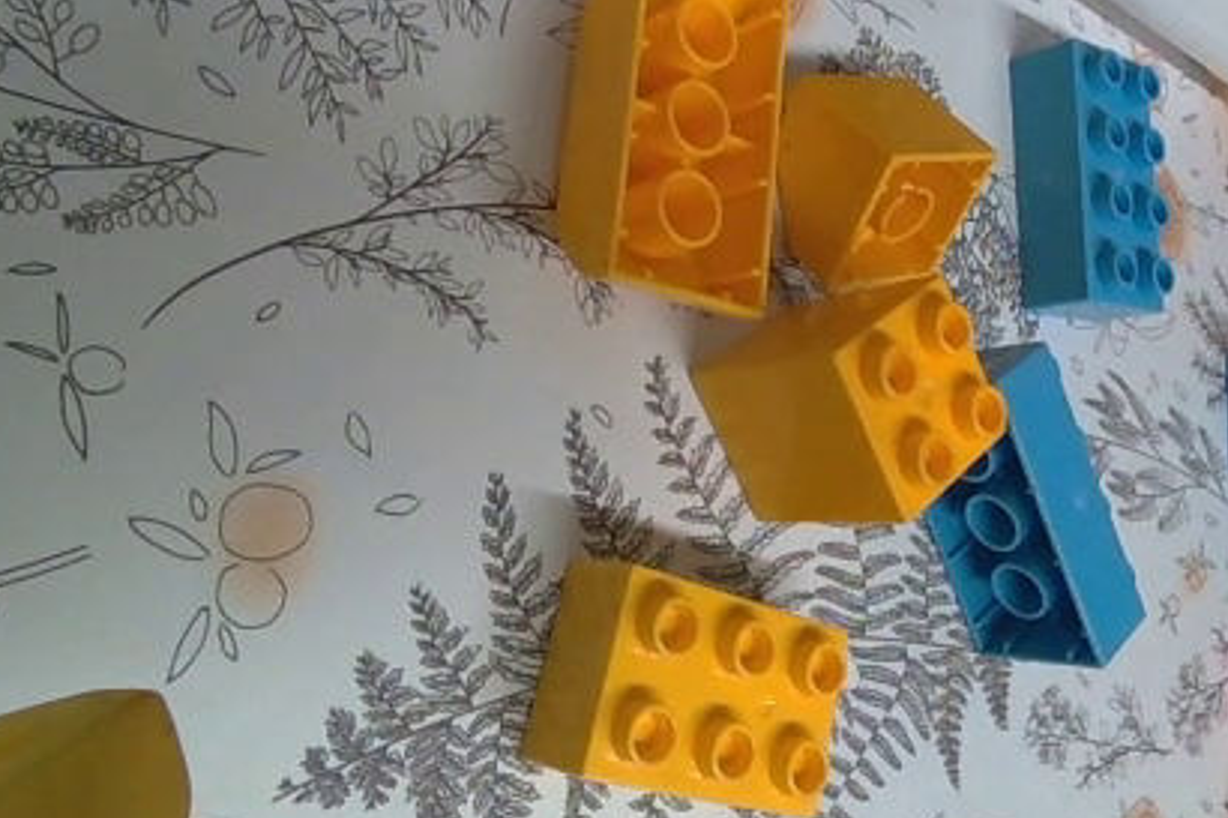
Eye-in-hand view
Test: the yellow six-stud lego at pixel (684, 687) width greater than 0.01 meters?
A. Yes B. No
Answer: A
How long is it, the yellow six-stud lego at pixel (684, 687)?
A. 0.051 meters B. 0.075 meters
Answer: A
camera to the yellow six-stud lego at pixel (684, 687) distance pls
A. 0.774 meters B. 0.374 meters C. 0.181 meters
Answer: C
